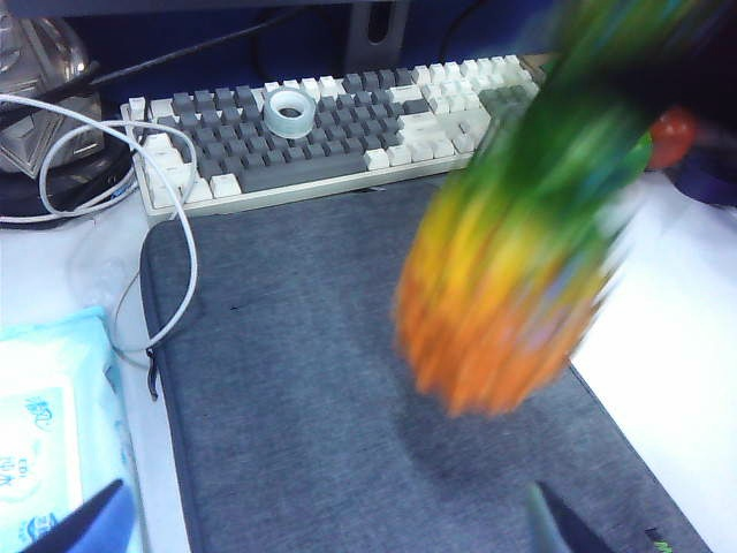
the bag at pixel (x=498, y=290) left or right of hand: right
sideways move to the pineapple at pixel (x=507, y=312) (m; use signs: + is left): -0.063
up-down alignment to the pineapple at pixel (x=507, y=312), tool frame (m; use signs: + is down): 0.042
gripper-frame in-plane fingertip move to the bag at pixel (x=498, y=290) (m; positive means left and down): (-0.058, 0.032)
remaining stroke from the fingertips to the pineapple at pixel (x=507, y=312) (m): 0.124
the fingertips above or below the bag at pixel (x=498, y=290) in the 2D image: below
